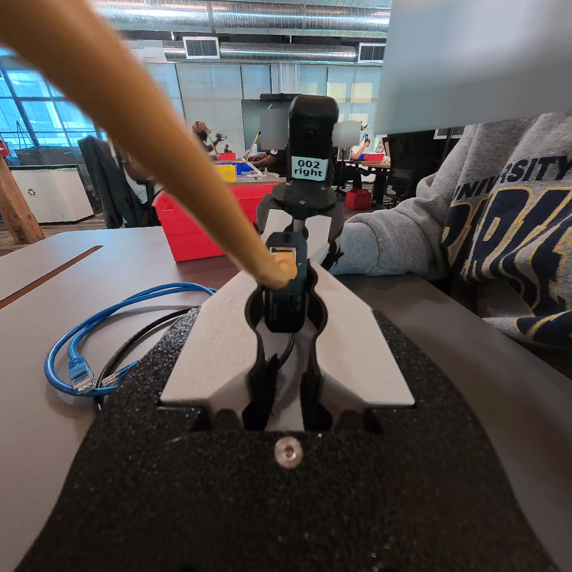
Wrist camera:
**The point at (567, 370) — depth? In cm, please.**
21.1

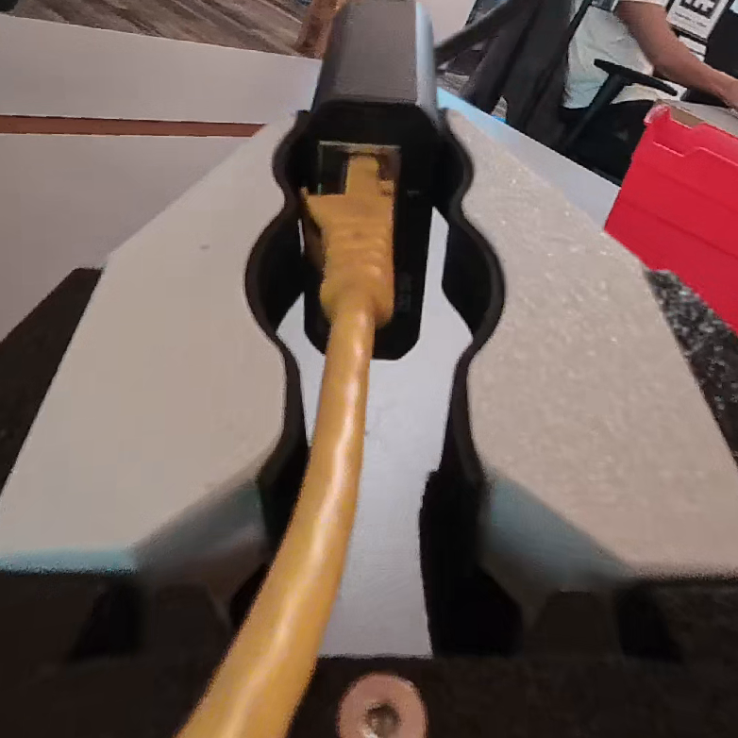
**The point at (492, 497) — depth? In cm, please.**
7.4

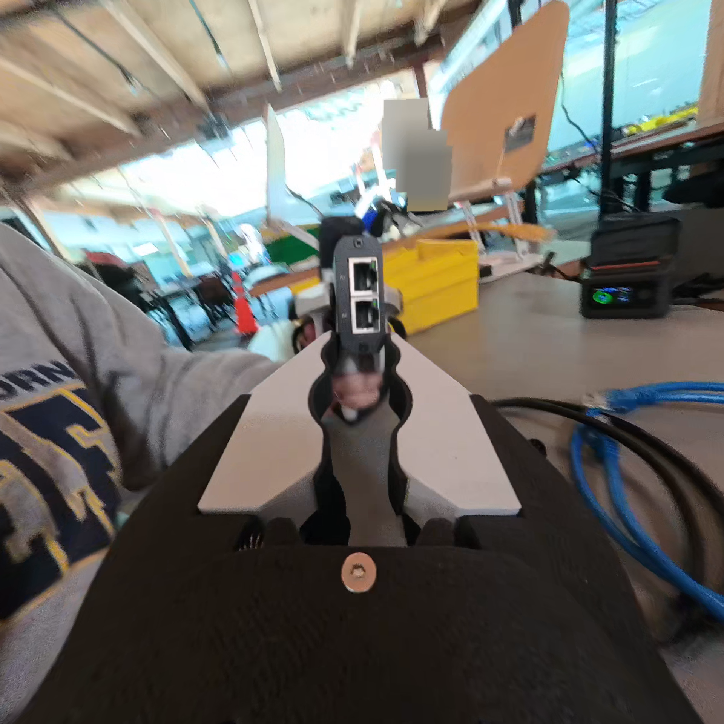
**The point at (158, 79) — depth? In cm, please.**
433.1

